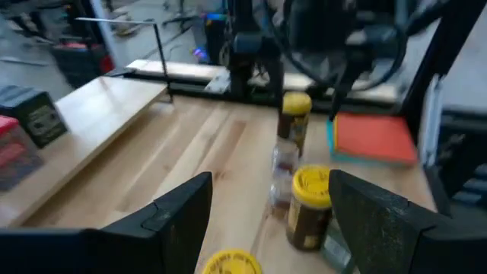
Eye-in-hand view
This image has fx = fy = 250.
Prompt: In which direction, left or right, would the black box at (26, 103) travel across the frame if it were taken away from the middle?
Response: left

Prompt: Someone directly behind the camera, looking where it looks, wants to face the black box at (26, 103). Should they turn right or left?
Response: left

